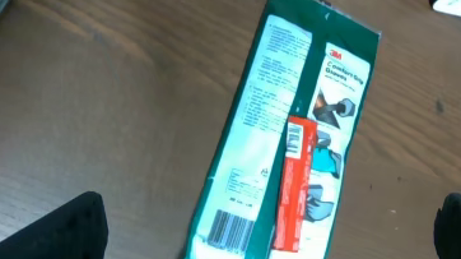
**The green pack would vanish from the frame earliest under a pan in which direction, right or left?**
Left.

**Would the green pack mostly fit inside a crop of the image's right half?**
Yes.

